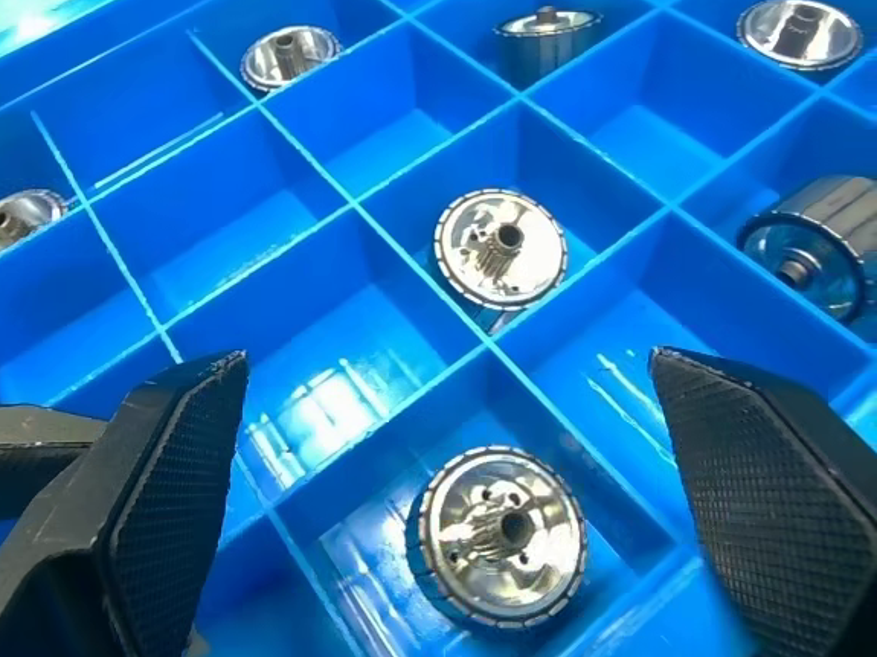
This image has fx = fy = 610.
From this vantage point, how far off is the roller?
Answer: 117mm
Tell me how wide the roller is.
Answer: 34mm
